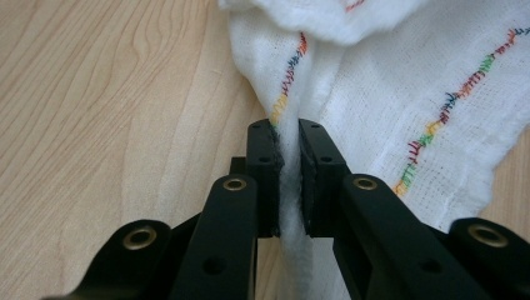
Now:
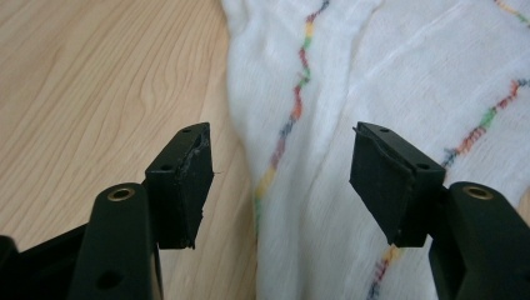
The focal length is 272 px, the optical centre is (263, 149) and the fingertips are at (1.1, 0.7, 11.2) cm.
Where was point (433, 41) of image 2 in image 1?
out of view
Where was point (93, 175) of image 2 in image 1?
[84, 123]
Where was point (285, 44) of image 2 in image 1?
out of view
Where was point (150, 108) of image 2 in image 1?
[144, 56]
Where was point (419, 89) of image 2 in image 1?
[419, 37]
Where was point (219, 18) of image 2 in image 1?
out of view
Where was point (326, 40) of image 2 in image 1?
out of view
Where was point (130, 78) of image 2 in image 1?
[121, 26]
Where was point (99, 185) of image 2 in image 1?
[91, 132]
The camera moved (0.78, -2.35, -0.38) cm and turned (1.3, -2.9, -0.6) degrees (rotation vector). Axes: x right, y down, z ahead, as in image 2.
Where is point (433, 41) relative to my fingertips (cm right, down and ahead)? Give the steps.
Same point in image 1: out of view, so can't triangulate
Depth ≈ 15.6 cm
Right of the camera = (x − centre x) × depth / focal length = (433 − 263) × 15.6 / 272 = 9.8 cm
Down from the camera = (y − centre y) × depth / focal length = (41 − 149) × 15.6 / 272 = -6.2 cm
Offset = (right, down, depth) − fingertips = (9.8, -6.2, 15.6) − (1.1, 0.7, 11.2) = (8.7, -6.9, 4.4) cm
Between the fingers? no
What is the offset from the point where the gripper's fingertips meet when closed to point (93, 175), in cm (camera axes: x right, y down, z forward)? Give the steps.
Same point in image 1: (84, 123)
Lens distortion: small
Without the rotation = (84, 123) rotated by (-1.3, 2.9, 0.6) degrees = (104, 128)
Shift in y = 128 − 175 = -47 px
Pixels from centre = 128 − 149 = -21 px
Depth = (focal length × move down − pixels from centre × move ahead) / shift = (272 × (-2.35) − (-21) × (-0.38)) / (-47) = (-639.2 − 7.98) / (-47) = -647.18 / (-47) = 13.8 cm
Right of the camera ≈ -8.8 cm
Down from the camera ≈ 1.3 cm
Offset = (right, down, depth) − fingertips = (-8.8, 1.3, 13.8) − (1.1, 0.7, 11.2) = (-9.9, 0.6, 2.6) cm
Between the fingers? no
